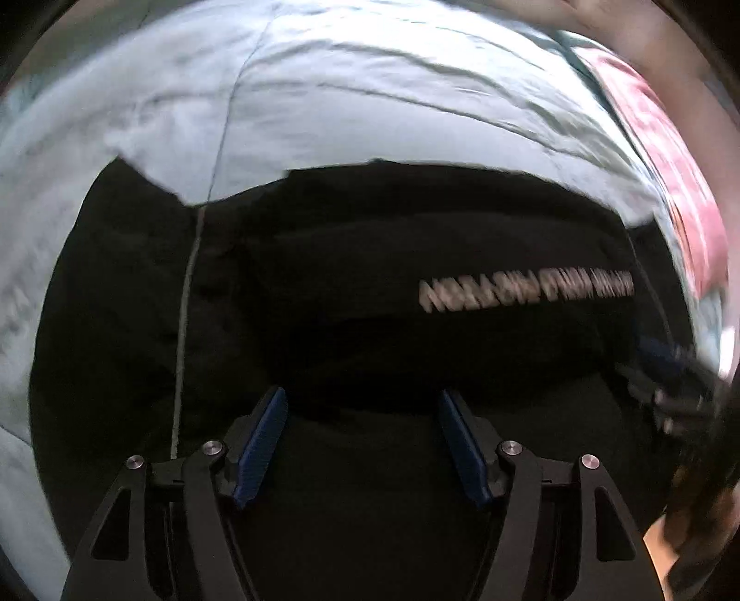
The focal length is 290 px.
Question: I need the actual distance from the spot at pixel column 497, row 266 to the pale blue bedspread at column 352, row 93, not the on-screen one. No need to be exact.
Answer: 0.23 m.

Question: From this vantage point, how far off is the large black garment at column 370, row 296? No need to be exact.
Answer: 0.11 m.

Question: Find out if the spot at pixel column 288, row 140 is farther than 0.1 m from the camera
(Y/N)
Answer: Y.

